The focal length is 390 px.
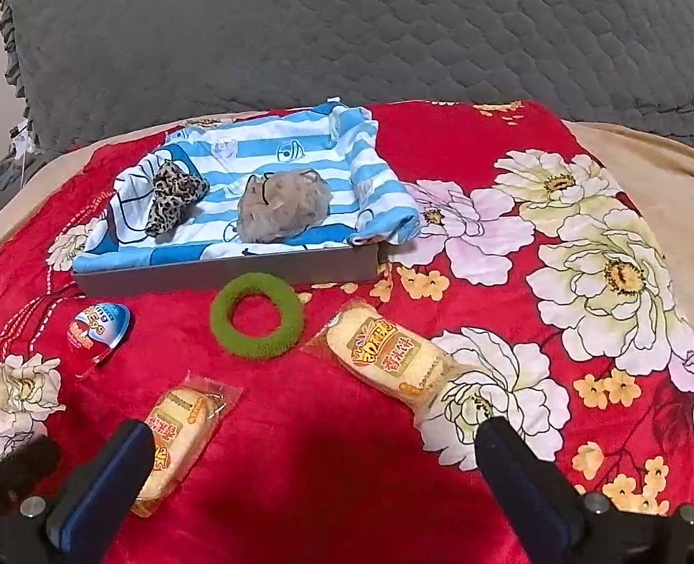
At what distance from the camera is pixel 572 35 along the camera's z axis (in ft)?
1.711

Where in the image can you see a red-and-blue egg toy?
[96, 332]

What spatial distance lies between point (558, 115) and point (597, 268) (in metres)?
0.499

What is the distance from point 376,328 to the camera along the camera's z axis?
24.2cm

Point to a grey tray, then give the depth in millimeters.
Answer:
[226,272], 314 millimeters

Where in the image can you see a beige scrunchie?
[283, 202]

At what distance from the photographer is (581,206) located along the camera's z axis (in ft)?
1.103

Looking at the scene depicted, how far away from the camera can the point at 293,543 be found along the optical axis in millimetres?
175

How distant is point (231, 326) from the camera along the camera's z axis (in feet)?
0.907

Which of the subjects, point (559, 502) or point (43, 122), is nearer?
point (559, 502)

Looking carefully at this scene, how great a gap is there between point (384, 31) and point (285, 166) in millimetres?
348

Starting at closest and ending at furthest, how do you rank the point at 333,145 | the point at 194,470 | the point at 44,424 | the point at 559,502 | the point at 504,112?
the point at 559,502, the point at 194,470, the point at 44,424, the point at 333,145, the point at 504,112

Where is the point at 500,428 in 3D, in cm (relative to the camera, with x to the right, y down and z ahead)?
(4.4, 4.0, 9.7)

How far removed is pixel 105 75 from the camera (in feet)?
1.992

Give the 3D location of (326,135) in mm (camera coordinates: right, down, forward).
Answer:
(-24, -181, 457)

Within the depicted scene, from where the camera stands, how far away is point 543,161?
15.84 inches

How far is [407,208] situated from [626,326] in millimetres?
190

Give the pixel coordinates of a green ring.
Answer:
(257, 323)

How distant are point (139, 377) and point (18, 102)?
1.333m

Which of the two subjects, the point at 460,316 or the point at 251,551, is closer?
the point at 251,551

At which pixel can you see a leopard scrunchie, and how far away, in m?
(171,193), 0.390 m

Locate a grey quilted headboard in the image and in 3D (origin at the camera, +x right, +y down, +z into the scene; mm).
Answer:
(384,6), at (73, -473, 543)

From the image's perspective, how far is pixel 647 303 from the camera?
0.790 feet
